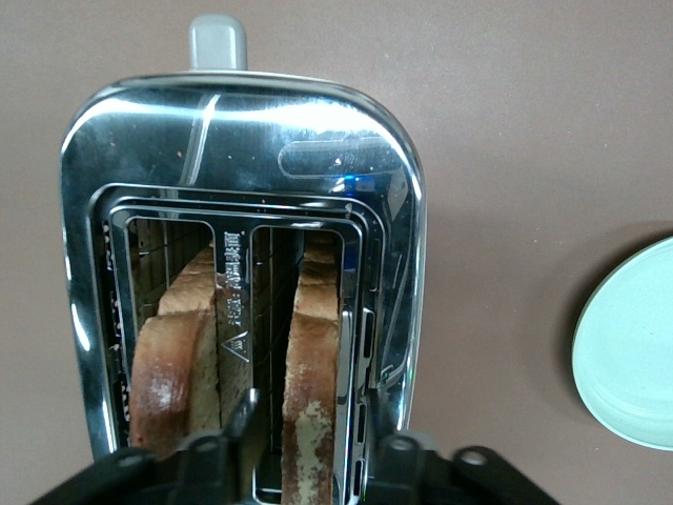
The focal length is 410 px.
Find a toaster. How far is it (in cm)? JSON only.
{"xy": [221, 155], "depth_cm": 14.9}
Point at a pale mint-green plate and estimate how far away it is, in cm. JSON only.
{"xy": [623, 347], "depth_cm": 34.6}
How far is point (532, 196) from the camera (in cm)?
32.3
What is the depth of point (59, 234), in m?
0.364
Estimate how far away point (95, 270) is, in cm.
16.9
